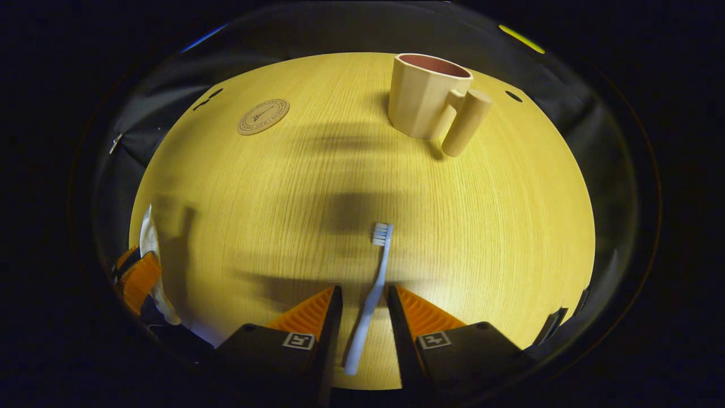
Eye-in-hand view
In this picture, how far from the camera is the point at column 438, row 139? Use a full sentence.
The range from the camera to the point at column 438, row 139 is 0.182 m.
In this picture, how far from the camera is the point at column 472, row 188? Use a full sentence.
The range from the camera to the point at column 472, row 188 is 0.162 m.
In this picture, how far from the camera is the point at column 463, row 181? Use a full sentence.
The range from the camera to the point at column 463, row 181 is 0.165 m.
